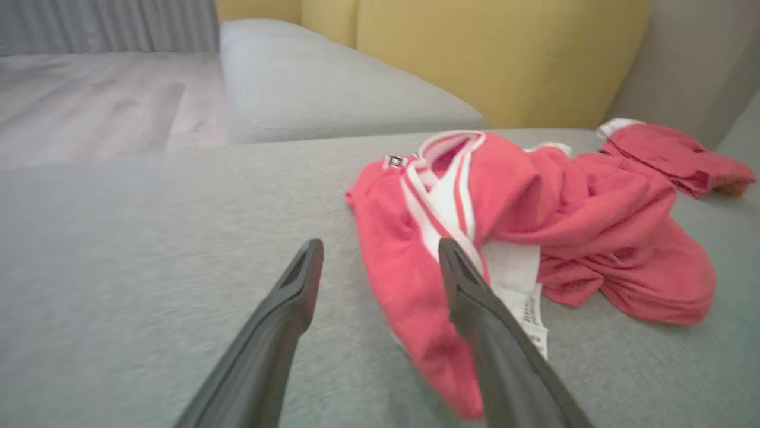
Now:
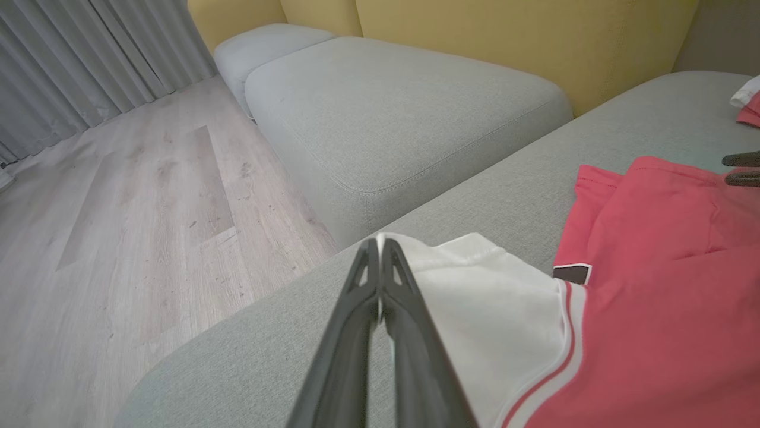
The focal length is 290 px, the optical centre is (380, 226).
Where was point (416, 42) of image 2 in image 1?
[393, 64]
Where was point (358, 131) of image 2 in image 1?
[287, 87]
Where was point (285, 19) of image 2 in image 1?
[299, 20]
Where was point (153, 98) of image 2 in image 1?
[150, 49]
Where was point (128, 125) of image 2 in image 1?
[112, 62]
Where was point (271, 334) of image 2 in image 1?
[60, 167]
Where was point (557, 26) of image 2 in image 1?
[495, 66]
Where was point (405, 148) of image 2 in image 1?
[318, 107]
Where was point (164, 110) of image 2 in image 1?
[154, 61]
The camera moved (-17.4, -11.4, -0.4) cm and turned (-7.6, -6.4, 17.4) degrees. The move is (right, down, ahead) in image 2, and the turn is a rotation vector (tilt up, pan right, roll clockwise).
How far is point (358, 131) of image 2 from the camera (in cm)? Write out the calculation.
In image 1: (287, 87)
Lens distortion: small
With the camera's turn undone = (287, 87) rotated by (7.6, 6.4, -17.4) degrees = (272, 75)
Shift in x = 272 - 358 = -86 px
Pixels from centre = 272 - 380 = -108 px
Depth = (focal length * move right - pixels from centre * move ahead) / shift = (290 * (-17.4) - (-108) * (-0.4)) / (-86) = (-5046 - 43.2) / (-86) = -5089.2 / (-86) = 59.2 cm
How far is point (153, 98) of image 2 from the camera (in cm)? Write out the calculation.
In image 1: (150, 49)
Lens distortion: too large to triangulate
Depth ~ 265.9 cm
